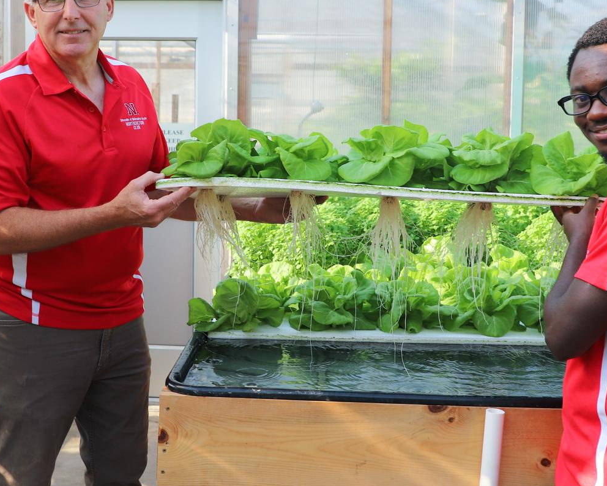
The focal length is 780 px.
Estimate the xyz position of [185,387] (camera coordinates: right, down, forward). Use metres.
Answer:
(-0.25, 0.31, 1.68)

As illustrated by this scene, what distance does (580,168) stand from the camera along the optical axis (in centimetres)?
174

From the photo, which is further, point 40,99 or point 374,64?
point 374,64

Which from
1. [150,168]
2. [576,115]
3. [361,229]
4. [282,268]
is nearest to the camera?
[576,115]

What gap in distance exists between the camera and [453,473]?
1.69m

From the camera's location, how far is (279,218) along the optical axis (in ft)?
6.88

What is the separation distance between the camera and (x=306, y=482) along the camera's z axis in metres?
1.69

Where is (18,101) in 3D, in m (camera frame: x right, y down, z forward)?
(-0.65, -0.32, 1.79)

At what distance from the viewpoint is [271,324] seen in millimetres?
2292

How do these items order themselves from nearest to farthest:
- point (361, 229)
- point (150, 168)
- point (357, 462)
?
1. point (357, 462)
2. point (150, 168)
3. point (361, 229)

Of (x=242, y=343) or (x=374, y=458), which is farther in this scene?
(x=242, y=343)

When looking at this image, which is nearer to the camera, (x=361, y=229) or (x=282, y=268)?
(x=282, y=268)

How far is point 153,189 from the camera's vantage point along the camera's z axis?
1.95 meters

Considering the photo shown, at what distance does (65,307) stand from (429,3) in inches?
111

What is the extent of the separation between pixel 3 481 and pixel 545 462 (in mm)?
1234

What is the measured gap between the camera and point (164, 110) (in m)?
4.25

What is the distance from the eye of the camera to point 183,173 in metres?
1.73

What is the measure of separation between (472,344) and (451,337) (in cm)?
6

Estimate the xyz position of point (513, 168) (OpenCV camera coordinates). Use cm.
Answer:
(48, -17, 180)

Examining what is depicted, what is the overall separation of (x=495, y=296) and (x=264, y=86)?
2192 millimetres

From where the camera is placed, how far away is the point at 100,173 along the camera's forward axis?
1.87m

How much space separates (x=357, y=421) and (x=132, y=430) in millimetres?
685

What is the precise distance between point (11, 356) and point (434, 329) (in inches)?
45.8
